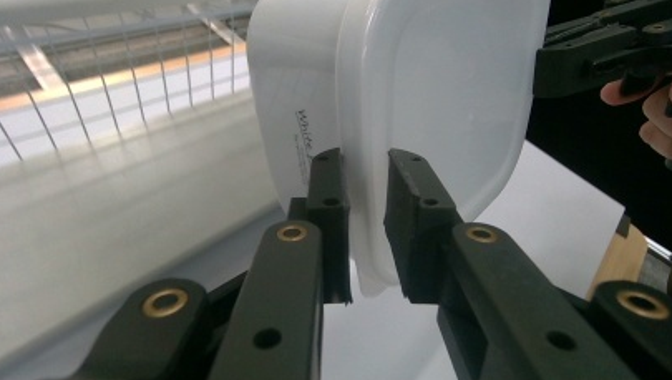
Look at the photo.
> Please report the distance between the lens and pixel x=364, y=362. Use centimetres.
Roughly 26.4 cm.
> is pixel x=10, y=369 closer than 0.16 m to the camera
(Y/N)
N
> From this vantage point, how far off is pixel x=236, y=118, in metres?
That's 0.385 m.
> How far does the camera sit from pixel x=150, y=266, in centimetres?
It's about 26.3 cm away.
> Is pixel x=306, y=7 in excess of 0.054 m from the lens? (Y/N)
Y
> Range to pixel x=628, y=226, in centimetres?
Approximately 45.9 cm.
